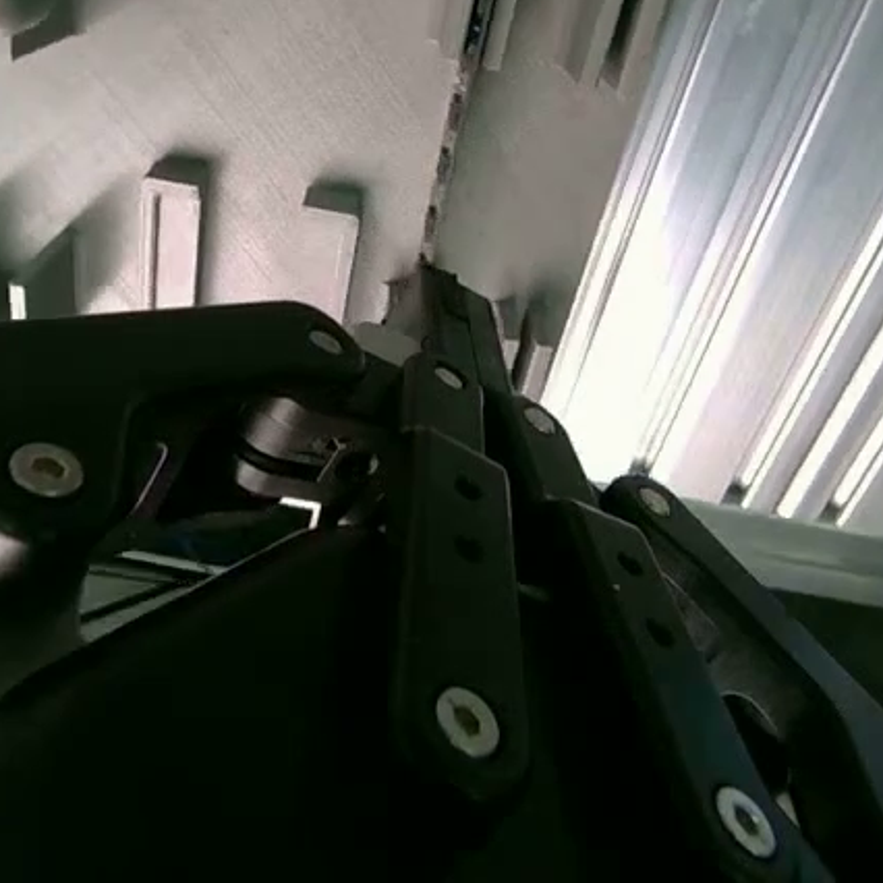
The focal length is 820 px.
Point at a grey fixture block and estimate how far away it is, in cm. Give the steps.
Pixel: (173, 193)
Opposite edges: (144, 232), (200, 232)
Apparent span = 200 - 144 = 56 px
Actual span: about 1.7 cm
Depth = focal length * actual span / apparent span = 820 * 1.7 / 56 = 24.9 cm
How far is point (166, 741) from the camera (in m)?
0.06
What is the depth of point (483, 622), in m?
0.08
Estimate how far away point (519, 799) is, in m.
0.06
